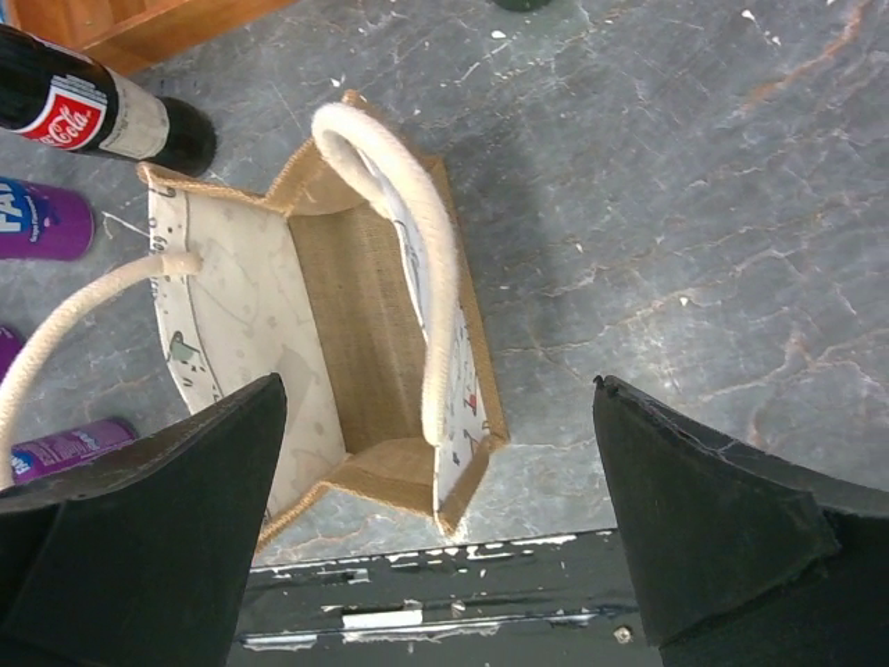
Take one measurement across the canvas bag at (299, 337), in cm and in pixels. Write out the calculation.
Real size ≈ 20.8 cm
Edge pixels: (169, 369), (474, 294)
Size in pixels = √((474 − 169)² + (369 − 294)²) = 314 px
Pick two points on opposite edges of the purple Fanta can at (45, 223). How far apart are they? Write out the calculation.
Real size ≈ 5.8 cm
Edge pixels: (44, 258), (48, 187)
Size in pixels = √((48 − 44)² + (258 − 187)²) = 71 px
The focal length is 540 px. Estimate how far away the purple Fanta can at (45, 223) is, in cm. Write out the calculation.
Distance from the camera = focal length × real size ÷ size in pixels = 540 × 5.8 ÷ 71 = 44.1 cm
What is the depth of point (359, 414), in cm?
42.7
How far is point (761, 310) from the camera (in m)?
0.36
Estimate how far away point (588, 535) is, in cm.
39.6
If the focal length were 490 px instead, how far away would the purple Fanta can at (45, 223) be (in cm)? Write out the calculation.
Distance from the camera = focal length × real size ÷ size in pixels = 490 × 5.8 ÷ 71 = 40.0 cm
